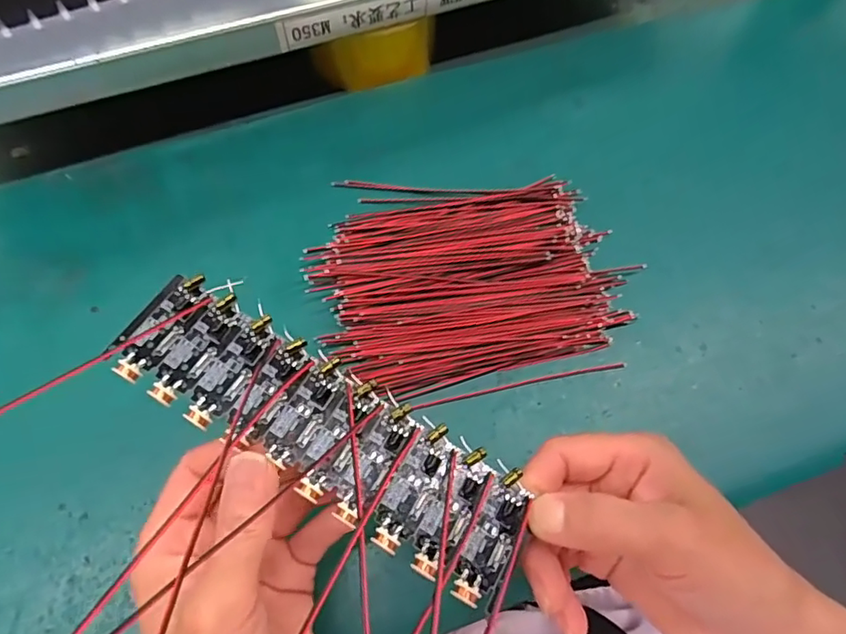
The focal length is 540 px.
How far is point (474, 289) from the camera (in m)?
0.292
